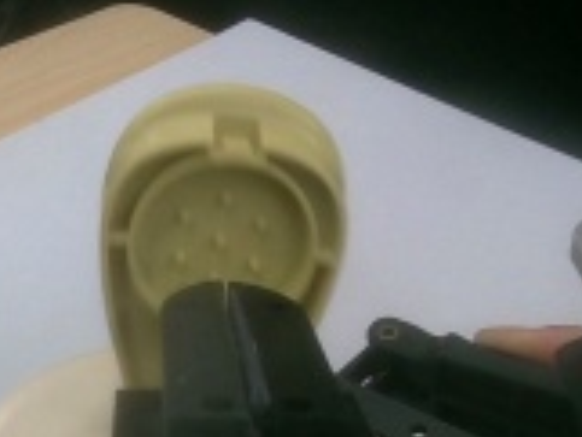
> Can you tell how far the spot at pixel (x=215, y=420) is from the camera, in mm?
roughly 76 mm
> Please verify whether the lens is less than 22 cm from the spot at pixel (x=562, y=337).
yes
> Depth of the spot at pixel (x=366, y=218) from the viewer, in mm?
roughly 394 mm
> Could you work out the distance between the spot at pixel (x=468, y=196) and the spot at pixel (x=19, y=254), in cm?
roughly 23.3 cm
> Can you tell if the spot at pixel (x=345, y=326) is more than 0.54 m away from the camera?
no
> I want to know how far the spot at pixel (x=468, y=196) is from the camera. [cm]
roughly 43.1 cm
